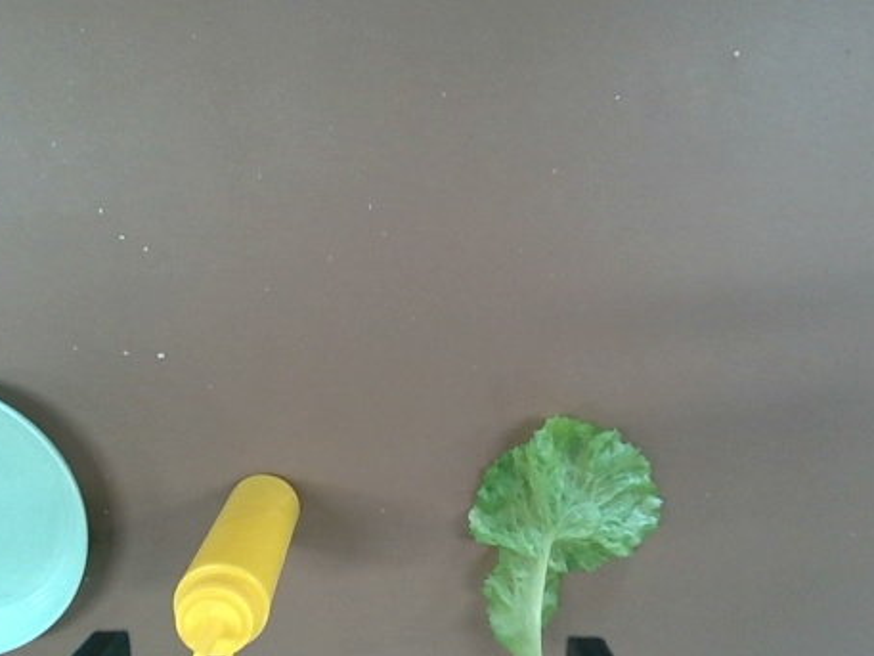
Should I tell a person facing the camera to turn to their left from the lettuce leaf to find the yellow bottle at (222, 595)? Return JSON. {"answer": "no"}
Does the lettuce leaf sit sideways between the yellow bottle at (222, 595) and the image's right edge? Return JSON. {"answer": "yes"}
